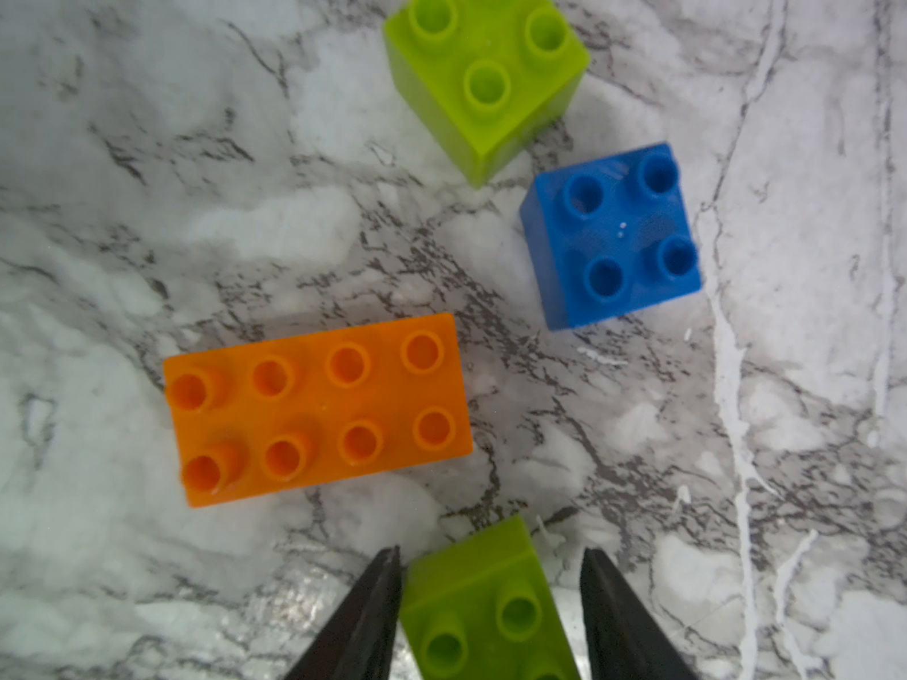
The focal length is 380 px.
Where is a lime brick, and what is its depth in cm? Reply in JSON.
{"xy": [486, 60], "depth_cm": 7.0}
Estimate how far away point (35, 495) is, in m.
0.084
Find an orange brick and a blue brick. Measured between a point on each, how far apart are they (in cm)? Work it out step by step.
Orange brick: pixel (299, 411), depth ≈ 7.7 cm
Blue brick: pixel (601, 213), depth ≈ 7.4 cm
Difference in the image plane ≈ 7.0 cm
Depth difference = 7.7 - 7.4 = 0.3 cm
Straight-line distance = √(difference in the image plane² + depth difference²) = √(7.0² + 0.3²) = 7.0 cm
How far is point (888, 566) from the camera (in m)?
0.107
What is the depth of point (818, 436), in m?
0.103
